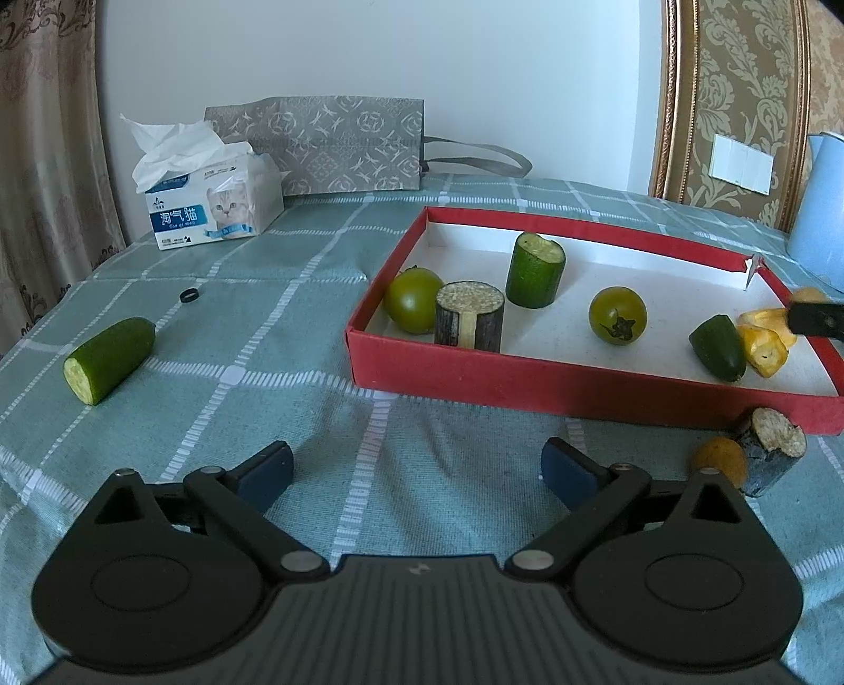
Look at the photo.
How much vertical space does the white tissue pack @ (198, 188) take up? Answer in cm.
12.7cm
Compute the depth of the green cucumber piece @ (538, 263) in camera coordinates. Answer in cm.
22.7cm
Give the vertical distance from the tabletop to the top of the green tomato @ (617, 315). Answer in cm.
3.3cm
